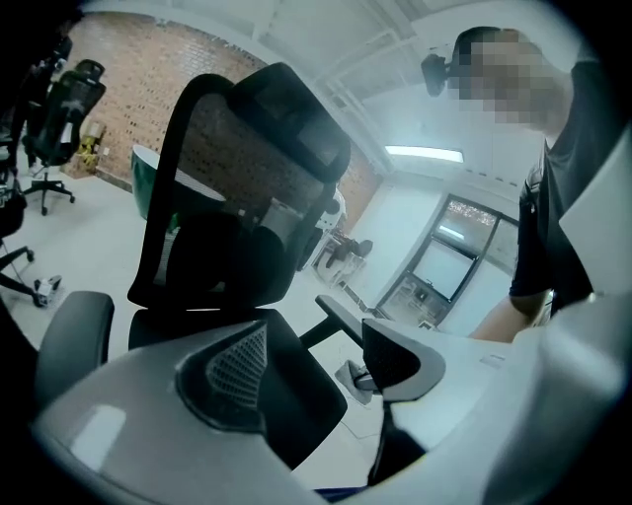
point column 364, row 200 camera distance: 3.1 m
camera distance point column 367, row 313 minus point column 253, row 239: 2.1 m
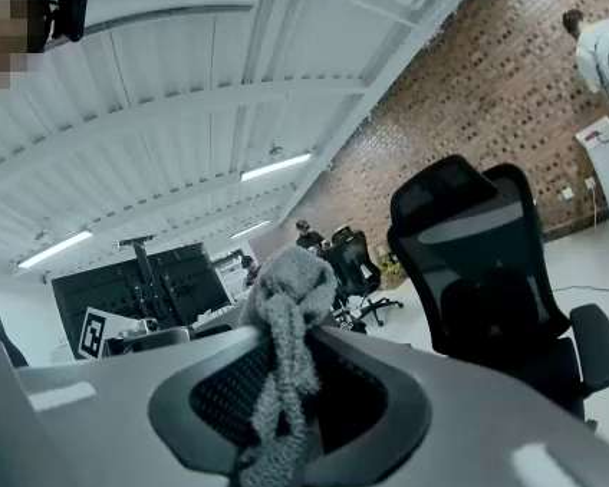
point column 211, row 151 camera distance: 2.5 m
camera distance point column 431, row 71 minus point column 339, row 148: -1.7 m
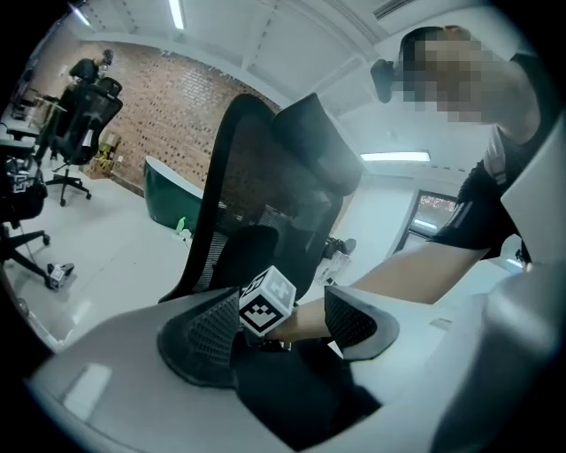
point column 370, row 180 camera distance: 2.8 m
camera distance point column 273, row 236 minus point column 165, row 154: -1.1 m
